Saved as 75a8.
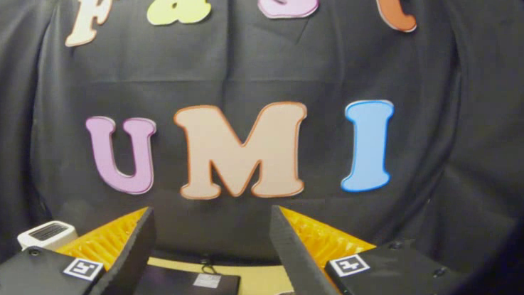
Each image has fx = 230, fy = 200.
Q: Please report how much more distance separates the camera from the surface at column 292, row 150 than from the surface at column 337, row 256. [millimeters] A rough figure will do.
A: ~555 mm
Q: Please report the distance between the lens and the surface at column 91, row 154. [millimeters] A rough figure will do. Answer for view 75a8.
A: ~663 mm
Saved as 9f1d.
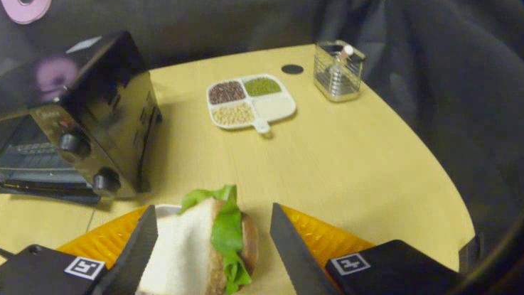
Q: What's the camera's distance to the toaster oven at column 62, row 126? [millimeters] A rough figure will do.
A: ~157 mm
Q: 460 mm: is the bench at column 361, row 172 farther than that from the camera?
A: no
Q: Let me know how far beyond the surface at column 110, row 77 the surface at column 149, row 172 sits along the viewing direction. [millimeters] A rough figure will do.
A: ~86 mm
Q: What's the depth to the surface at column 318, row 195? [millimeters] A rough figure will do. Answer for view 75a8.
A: ~675 mm
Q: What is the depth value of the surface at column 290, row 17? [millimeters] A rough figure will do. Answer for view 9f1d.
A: ~543 mm
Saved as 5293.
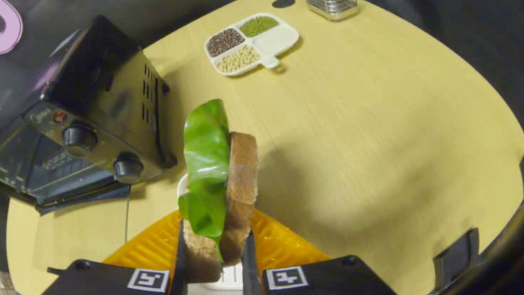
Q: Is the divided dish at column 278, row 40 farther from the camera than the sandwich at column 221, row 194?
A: yes
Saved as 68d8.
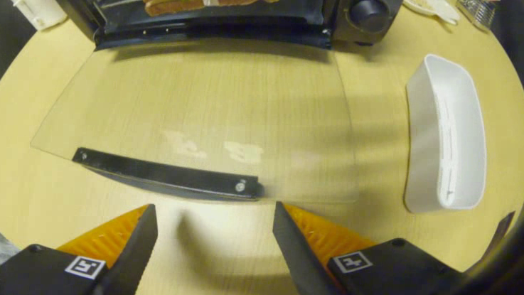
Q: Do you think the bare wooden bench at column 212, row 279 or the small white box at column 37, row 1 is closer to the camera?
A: the bare wooden bench
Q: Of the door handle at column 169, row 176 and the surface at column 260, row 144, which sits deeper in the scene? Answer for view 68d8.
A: the surface at column 260, row 144
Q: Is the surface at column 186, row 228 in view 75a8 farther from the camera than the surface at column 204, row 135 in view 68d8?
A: yes
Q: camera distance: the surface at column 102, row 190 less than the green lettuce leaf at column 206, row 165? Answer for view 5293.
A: no
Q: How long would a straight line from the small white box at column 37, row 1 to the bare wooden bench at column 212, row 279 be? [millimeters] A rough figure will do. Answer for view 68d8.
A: ~573 mm
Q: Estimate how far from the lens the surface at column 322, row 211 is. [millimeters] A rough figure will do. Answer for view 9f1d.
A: ~274 mm
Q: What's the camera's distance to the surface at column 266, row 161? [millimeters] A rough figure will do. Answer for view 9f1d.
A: ~330 mm
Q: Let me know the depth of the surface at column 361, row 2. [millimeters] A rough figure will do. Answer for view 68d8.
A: ~141 mm
